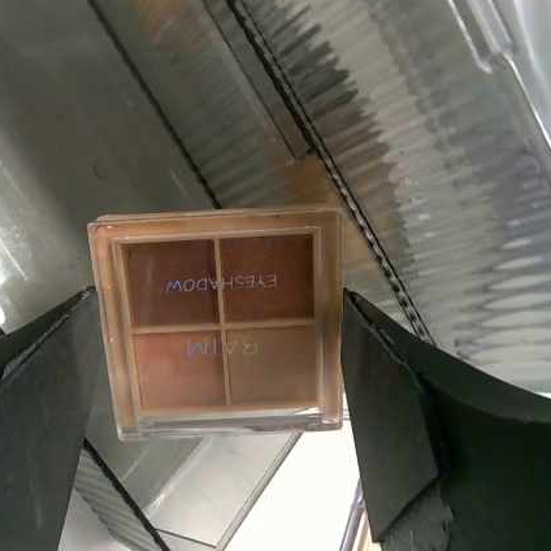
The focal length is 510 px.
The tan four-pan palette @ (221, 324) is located 0.008 m from the end effector's fingertips.
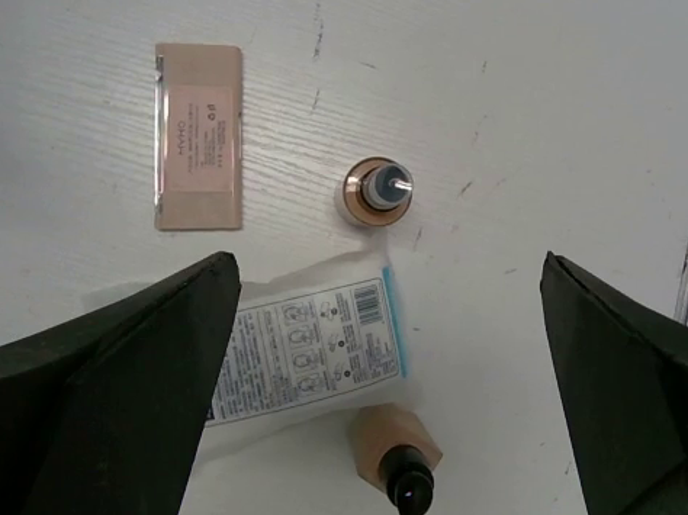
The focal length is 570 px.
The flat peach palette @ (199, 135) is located 0.210 m from the end effector's fingertips.
